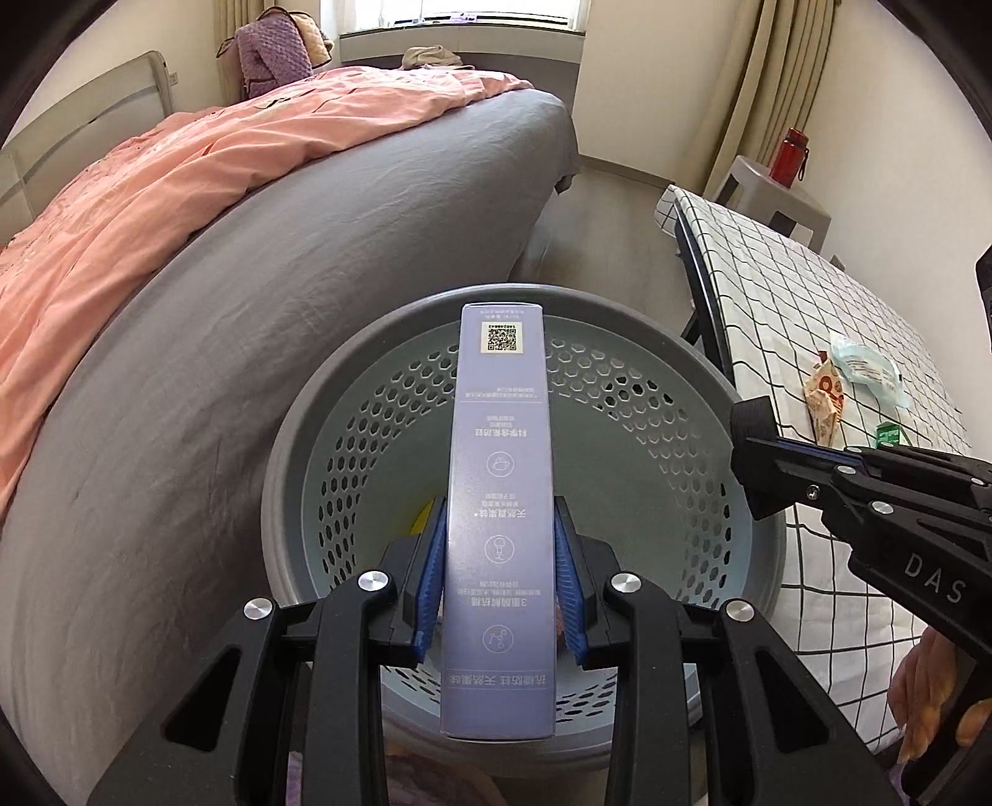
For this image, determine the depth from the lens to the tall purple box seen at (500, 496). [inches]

4.3 in from the camera.

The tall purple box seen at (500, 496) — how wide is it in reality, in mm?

I'd say 30 mm.

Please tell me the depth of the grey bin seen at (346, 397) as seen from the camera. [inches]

8.0 in or so.

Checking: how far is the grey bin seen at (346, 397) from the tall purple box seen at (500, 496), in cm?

Roughly 13.2 cm.

